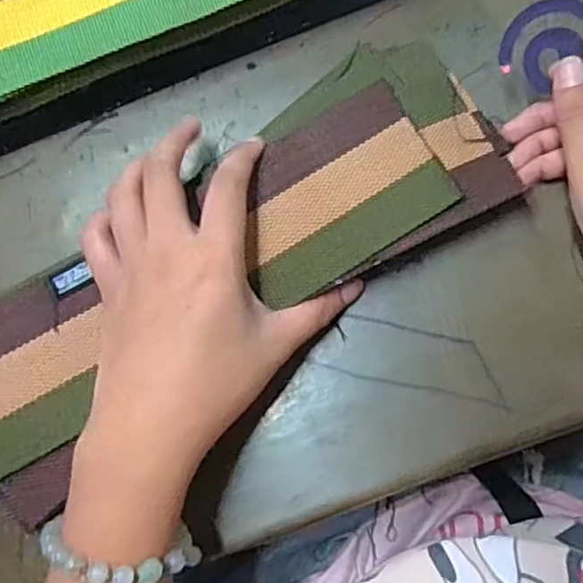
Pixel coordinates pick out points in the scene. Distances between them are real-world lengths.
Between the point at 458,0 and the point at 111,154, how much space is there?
220 millimetres

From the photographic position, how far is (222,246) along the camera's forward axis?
0.921 ft

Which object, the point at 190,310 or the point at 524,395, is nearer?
the point at 190,310

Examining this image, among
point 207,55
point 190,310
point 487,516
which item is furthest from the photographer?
point 487,516

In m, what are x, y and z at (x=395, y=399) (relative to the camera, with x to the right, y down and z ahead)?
(0.053, 0.054, 0.328)

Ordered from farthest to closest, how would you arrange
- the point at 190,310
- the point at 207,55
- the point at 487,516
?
the point at 487,516 → the point at 207,55 → the point at 190,310

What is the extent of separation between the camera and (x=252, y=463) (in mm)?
325

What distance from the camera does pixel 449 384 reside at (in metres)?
0.324

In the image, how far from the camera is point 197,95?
1.167 ft

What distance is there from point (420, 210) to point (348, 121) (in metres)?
0.061

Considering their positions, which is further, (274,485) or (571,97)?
(274,485)

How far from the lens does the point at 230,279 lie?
0.907ft

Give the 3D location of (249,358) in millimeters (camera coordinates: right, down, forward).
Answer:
(-18, 28, 278)

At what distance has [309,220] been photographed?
0.307 m

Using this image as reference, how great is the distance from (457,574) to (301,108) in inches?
9.71

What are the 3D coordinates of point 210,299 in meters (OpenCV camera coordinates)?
(-0.034, 0.003, 0.269)

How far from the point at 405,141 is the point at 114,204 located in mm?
144

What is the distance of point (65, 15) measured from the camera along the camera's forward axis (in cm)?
32.5

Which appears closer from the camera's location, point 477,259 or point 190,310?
point 190,310

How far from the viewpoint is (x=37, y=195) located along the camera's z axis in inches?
13.90

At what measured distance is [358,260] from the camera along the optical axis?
0.303 m

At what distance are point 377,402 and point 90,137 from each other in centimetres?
21.5

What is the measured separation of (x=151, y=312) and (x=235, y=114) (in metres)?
0.139
